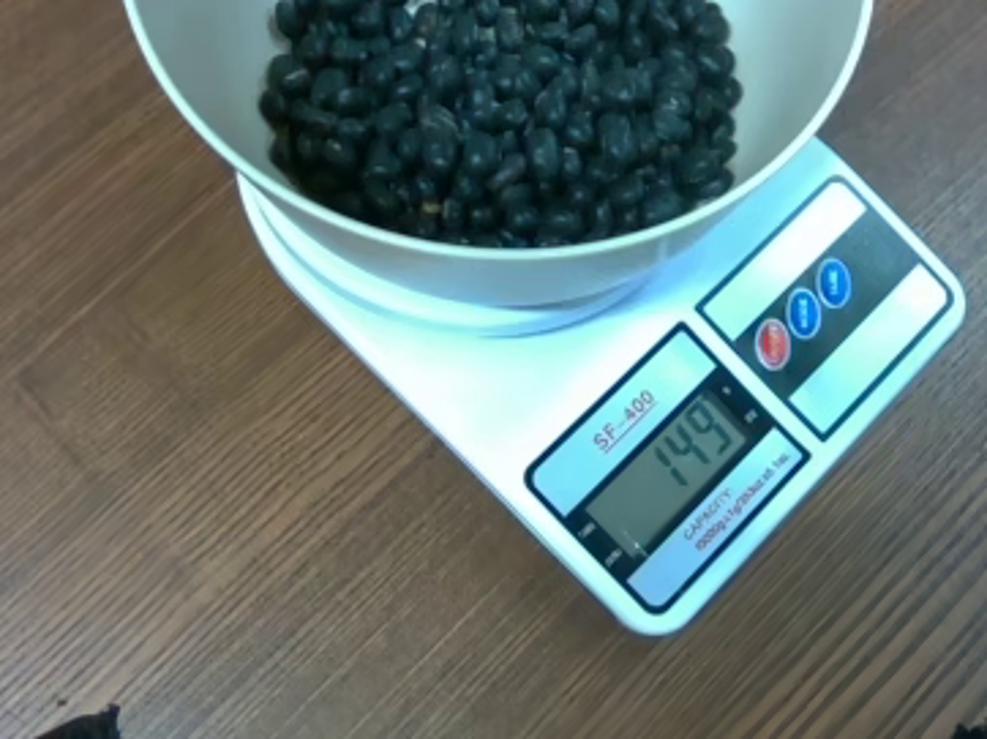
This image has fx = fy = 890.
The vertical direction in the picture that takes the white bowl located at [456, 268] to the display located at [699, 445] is down.
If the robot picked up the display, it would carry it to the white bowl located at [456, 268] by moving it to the left in the frame.
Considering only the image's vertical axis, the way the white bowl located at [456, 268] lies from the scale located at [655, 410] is up.
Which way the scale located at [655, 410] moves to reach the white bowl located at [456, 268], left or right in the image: left.
